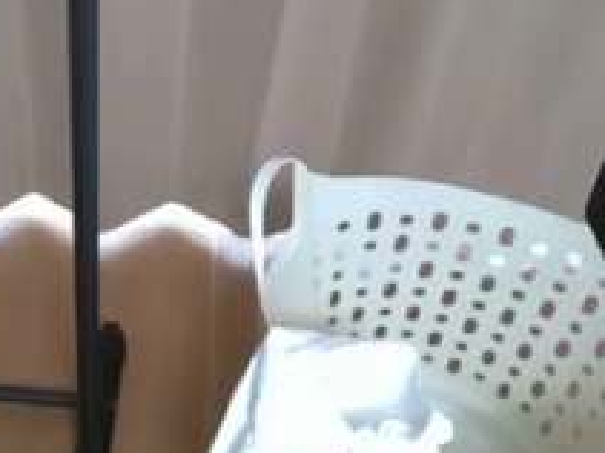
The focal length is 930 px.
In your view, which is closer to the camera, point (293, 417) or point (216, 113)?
point (293, 417)

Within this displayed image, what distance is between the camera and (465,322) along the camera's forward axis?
1098 millimetres

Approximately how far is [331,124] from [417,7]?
0.663ft

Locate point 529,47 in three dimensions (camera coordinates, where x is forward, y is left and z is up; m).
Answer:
(1.172, -0.270, 0.218)

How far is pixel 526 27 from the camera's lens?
115.3cm

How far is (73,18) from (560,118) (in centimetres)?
77.5

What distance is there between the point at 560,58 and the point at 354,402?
23.94 inches

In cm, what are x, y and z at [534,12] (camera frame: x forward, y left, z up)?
(113.9, -26.9, 25.2)

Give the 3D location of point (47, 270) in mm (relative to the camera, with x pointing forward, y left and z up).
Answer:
(1262, 355, -61)

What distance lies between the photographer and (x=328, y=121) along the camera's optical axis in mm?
1247

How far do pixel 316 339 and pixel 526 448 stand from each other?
1.423 feet

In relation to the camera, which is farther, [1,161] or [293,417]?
[1,161]

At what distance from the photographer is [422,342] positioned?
3.711ft

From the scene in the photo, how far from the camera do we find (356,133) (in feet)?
4.13

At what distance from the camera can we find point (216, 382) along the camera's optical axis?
116.6cm

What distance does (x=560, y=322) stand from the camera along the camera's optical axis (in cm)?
104.3

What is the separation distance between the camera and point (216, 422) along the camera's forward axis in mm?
1119

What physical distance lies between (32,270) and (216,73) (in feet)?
1.23

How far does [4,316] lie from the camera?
118.6cm

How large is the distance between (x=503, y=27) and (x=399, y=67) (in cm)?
12.9
